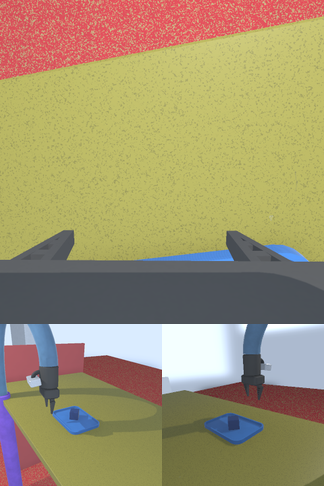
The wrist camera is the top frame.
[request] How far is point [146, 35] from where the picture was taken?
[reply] It's 36.4 inches away.
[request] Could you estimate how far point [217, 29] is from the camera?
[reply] Point [217, 29] sits about 36.4 inches away.
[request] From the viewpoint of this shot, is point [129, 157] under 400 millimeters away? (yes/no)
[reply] Yes.
